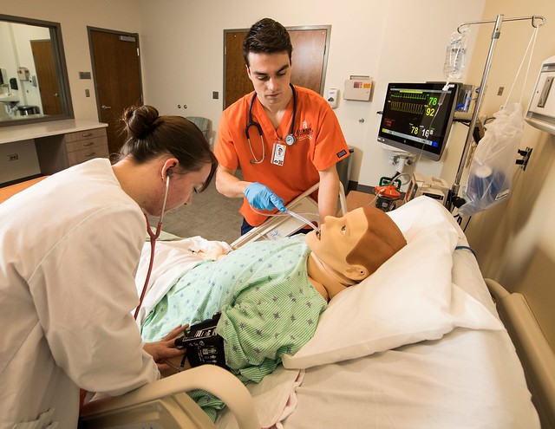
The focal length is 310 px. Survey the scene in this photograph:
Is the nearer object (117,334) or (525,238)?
(117,334)

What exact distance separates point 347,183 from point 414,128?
2122 millimetres

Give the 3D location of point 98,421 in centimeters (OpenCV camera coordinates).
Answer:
(-47, 55, 81)

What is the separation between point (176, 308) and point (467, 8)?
3913mm

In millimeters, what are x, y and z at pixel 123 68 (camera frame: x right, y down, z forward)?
(-2601, -2476, 5223)

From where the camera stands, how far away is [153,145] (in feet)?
2.76

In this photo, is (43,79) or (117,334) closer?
(117,334)

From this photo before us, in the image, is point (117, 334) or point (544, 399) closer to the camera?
point (117, 334)

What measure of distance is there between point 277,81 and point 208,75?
13.6 ft

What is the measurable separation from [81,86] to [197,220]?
3.05 m

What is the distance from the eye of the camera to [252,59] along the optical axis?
1.35 m

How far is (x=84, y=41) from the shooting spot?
14.9 ft

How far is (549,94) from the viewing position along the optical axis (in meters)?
1.05

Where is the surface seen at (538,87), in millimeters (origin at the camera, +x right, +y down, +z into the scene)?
(961, -465, 1136)

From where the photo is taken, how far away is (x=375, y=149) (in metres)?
4.04

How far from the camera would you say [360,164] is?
4285 mm

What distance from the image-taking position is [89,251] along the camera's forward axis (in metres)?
0.59

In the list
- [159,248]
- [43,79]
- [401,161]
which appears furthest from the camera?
[43,79]

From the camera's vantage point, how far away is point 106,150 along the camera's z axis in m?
4.46

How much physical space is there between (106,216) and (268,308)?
0.58 meters

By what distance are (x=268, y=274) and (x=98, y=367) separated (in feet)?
1.96

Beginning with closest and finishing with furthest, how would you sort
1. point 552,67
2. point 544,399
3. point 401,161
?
point 544,399 → point 552,67 → point 401,161

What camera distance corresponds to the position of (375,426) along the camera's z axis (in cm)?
68
